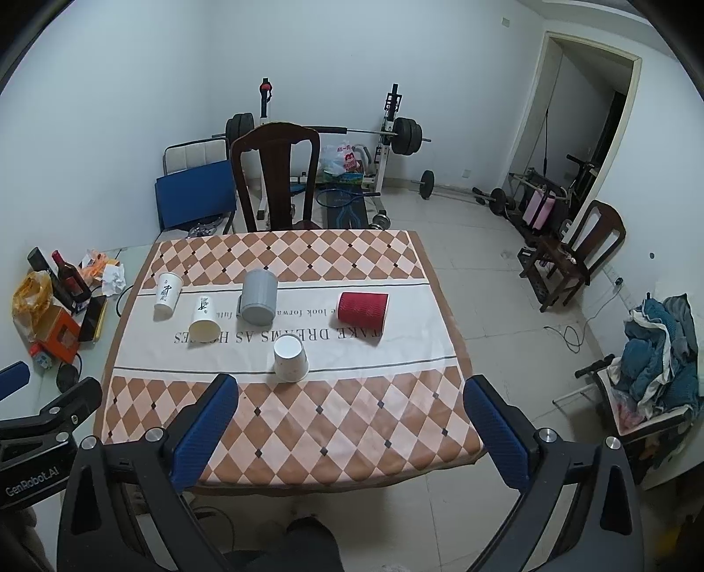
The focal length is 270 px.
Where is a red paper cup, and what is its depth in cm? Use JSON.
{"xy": [357, 308], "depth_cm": 58.8}
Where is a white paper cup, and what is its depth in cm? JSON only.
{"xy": [289, 352], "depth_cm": 47.8}
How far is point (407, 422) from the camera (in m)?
0.50
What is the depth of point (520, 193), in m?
2.76
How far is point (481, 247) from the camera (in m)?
2.19
